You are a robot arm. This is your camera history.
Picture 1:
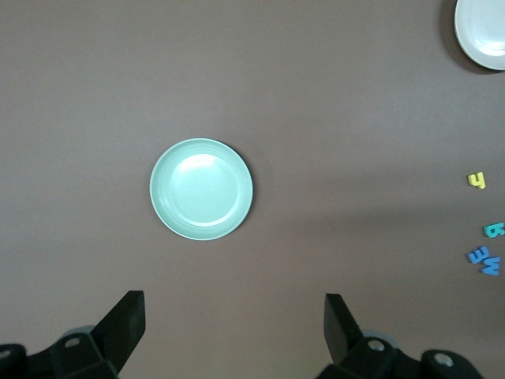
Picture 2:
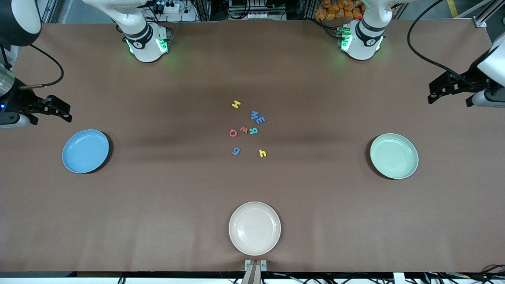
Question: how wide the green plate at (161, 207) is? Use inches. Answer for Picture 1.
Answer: ~7.9 in

